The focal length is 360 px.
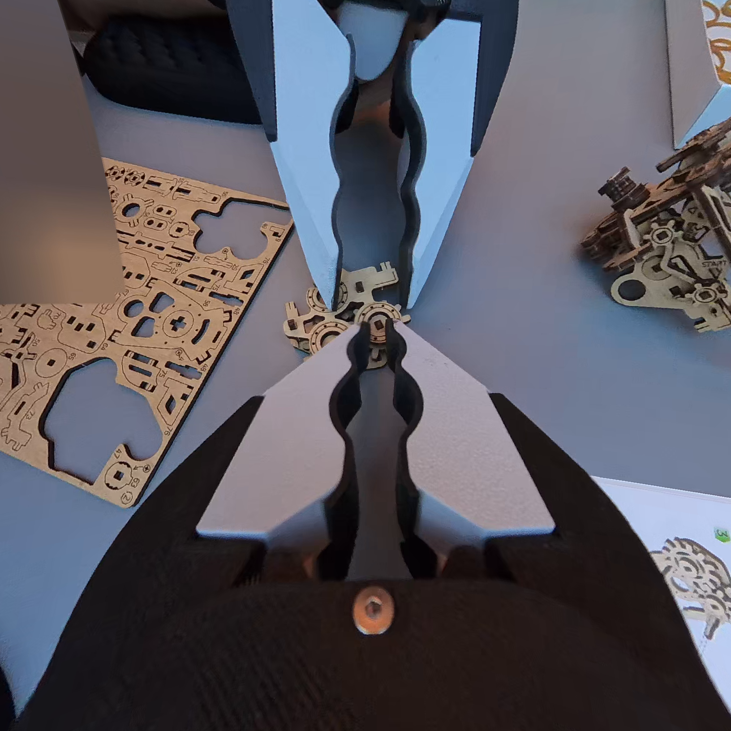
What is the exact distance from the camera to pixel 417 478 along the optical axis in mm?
73

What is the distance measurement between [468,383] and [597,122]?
0.210 metres

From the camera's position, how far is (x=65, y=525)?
0.506 feet

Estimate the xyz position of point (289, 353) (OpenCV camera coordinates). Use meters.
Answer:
(-0.035, -0.005, 0.171)

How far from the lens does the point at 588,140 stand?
199 mm

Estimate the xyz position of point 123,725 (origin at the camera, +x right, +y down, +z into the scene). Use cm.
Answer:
(-2.7, 4.1, 4.2)

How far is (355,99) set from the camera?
170 millimetres

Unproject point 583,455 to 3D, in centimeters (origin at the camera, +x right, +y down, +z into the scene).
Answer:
(8.8, 3.6, 14.1)

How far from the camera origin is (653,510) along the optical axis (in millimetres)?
132

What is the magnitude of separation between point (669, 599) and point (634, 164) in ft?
0.735

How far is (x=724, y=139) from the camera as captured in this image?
12.3 centimetres

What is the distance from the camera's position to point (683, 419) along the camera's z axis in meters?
0.141

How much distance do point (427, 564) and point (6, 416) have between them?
0.645 ft

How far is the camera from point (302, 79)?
0.120 meters

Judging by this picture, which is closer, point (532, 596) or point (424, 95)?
point (532, 596)

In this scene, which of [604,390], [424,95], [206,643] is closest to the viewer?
[206,643]

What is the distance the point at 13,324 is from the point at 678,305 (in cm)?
31.4

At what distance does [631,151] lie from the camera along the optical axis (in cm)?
19.3

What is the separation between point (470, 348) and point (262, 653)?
5.43 inches

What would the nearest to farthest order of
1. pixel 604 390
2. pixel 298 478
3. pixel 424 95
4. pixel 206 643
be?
pixel 206 643 < pixel 298 478 < pixel 424 95 < pixel 604 390

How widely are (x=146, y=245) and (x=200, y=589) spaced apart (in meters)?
0.199

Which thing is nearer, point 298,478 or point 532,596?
point 532,596

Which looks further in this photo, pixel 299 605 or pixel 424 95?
pixel 424 95
